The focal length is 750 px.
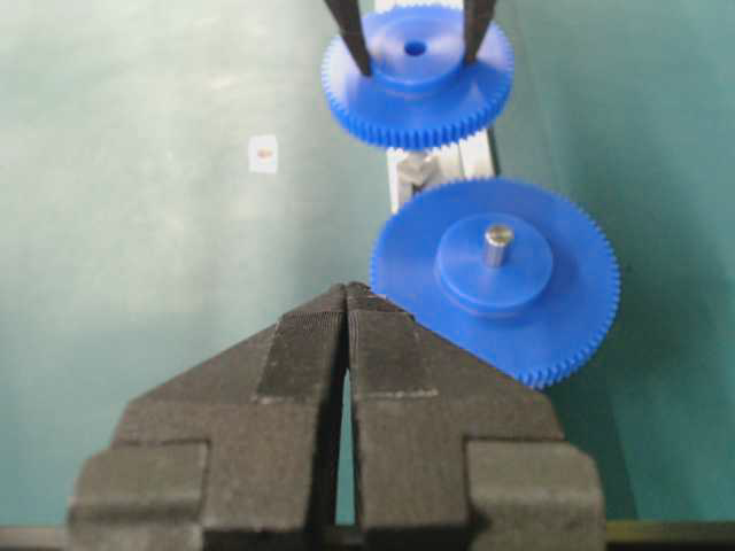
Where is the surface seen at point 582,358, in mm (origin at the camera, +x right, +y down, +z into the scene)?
(99, 33, 336)

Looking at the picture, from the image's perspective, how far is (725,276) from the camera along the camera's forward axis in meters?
0.41

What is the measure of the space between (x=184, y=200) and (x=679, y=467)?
0.31 meters

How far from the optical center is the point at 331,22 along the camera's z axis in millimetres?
541

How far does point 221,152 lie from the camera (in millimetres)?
479

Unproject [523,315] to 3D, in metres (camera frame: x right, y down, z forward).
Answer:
(0.074, 0.013, 0.347)

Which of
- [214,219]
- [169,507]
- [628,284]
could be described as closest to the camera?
[169,507]

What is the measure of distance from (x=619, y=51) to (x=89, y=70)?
37.0 cm

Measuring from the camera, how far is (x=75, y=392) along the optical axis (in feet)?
1.29

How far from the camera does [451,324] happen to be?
0.35 metres

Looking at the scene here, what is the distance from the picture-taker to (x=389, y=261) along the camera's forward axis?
0.37 m

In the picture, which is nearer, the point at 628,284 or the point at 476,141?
the point at 628,284

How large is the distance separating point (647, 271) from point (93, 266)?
317 millimetres

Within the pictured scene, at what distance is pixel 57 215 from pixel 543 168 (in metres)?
0.30

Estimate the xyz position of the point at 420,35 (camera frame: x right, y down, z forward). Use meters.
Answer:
(0.027, -0.119, 0.352)

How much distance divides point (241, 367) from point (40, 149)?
0.44 metres

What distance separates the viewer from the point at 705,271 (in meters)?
0.42

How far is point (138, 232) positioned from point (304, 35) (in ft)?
0.64

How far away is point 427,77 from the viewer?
0.33 metres

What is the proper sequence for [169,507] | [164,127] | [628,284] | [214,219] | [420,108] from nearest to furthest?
1. [169,507]
2. [420,108]
3. [628,284]
4. [214,219]
5. [164,127]

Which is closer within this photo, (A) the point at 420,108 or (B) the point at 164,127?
(A) the point at 420,108

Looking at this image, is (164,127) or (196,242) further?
(164,127)

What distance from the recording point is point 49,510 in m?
0.36
